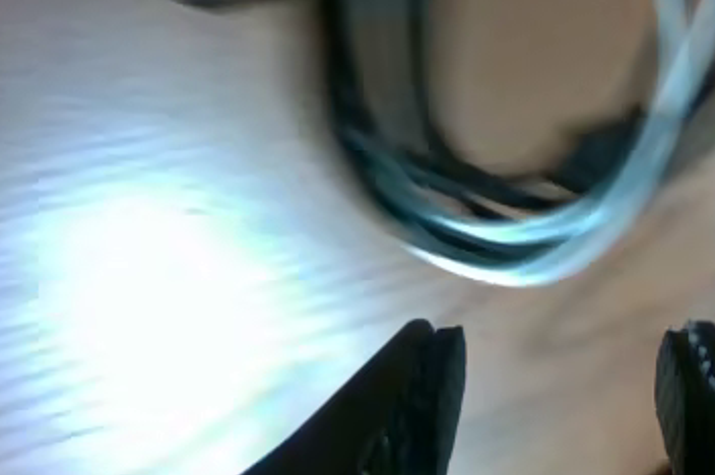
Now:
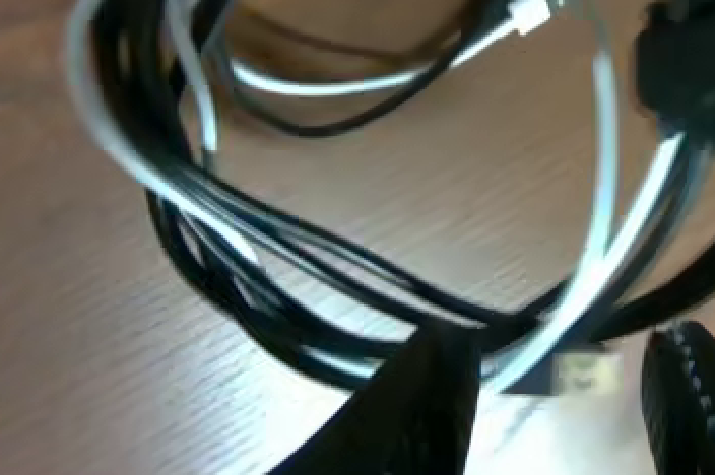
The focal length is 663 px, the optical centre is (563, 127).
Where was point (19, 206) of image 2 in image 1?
out of view
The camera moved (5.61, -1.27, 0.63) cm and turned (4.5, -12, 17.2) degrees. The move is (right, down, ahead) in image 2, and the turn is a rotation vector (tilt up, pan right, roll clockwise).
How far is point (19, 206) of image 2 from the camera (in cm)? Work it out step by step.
Match in image 1: out of view, so can't triangulate
Depth ≈ 19.2 cm
